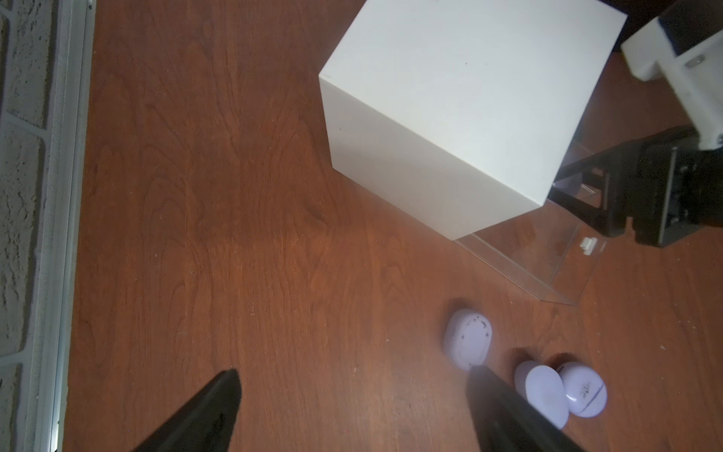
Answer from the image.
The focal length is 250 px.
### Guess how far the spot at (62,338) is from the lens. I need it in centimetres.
I'd say 28.2 cm.

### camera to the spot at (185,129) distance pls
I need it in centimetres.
Somewhere near 31.5 cm.

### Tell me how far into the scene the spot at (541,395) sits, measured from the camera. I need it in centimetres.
About 26.0 cm.

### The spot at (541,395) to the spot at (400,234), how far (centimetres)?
They're about 21.2 cm apart.

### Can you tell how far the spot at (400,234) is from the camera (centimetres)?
Somewhere near 30.2 cm.

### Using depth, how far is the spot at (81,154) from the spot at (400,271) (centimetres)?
I'd say 41.0 cm.

